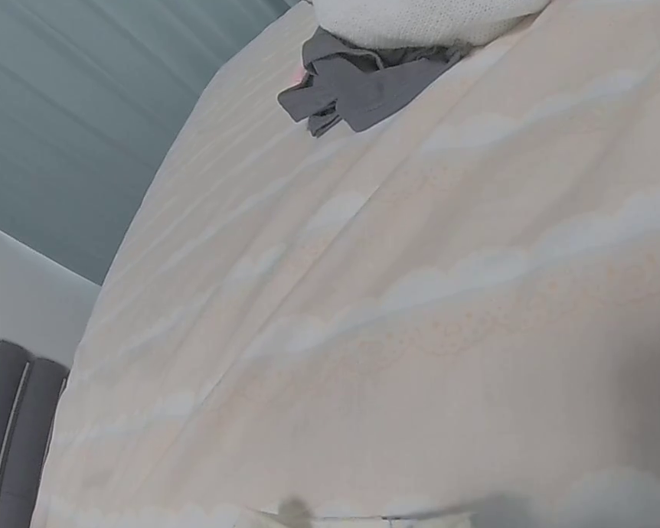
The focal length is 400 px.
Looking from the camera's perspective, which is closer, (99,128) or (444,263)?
(444,263)

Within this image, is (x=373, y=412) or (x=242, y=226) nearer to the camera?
(x=373, y=412)

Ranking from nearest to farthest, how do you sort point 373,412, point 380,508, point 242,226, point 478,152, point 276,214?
point 380,508 < point 373,412 < point 478,152 < point 276,214 < point 242,226

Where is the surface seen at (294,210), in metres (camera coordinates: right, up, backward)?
(-0.022, 0.032, -0.247)

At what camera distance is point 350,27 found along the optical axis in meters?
0.241

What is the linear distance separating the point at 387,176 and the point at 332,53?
117mm

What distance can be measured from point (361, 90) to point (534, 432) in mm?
227

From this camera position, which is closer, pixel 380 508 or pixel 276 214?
pixel 380 508

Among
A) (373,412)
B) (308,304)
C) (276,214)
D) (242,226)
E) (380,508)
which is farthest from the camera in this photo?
(242,226)

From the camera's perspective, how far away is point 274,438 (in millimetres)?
149

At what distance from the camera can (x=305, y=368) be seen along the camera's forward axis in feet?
0.518

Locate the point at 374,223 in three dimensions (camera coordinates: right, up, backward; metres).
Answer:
(0.019, 0.018, -0.177)

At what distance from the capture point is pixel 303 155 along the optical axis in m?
0.291

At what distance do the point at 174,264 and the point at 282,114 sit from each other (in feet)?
0.573

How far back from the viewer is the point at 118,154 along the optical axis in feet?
5.133

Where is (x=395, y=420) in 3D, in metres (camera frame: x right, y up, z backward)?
(0.019, -0.049, -0.117)

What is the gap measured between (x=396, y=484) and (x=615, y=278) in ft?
0.289

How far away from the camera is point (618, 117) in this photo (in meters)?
0.120

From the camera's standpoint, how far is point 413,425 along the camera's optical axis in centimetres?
11.1

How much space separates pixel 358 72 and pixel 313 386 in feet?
0.654

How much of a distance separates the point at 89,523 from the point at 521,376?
0.333 m

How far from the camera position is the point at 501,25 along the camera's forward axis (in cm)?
20.1

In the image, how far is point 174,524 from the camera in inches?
6.60
